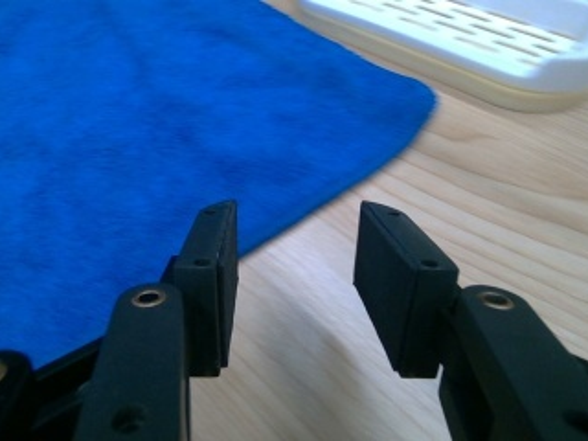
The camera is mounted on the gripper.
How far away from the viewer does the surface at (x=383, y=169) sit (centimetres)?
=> 16 cm
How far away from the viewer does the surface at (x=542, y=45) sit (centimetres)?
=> 20 cm
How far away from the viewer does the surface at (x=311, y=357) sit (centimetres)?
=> 12 cm
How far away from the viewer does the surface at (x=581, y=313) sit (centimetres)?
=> 13 cm
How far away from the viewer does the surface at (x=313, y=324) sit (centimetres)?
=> 13 cm
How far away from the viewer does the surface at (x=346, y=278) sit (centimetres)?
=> 14 cm
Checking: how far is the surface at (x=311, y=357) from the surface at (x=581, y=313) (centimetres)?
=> 9 cm
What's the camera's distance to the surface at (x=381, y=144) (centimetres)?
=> 17 cm
